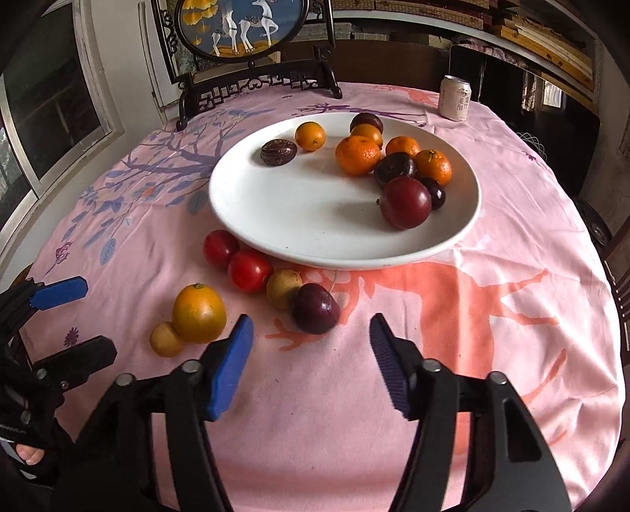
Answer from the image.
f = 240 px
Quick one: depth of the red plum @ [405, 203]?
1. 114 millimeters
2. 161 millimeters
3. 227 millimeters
2.
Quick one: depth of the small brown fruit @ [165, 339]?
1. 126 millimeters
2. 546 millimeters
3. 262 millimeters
1.
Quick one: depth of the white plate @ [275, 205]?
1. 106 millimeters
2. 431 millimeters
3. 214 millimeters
3.
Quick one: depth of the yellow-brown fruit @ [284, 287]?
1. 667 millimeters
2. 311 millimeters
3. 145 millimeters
3.
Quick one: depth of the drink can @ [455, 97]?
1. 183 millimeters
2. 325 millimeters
2.
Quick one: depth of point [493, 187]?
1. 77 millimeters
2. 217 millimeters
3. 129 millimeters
2.
